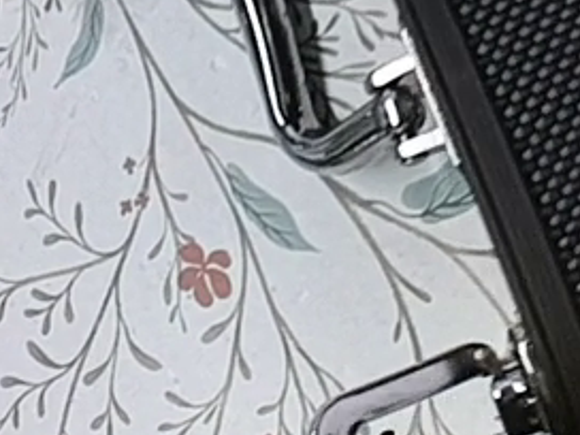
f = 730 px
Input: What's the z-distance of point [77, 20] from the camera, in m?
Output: around 0.190 m
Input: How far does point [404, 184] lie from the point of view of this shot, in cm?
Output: around 15.7 cm
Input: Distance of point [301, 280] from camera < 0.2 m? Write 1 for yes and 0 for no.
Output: 1
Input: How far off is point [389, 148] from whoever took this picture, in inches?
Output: around 6.2 in
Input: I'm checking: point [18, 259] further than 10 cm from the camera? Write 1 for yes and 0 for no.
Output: 1
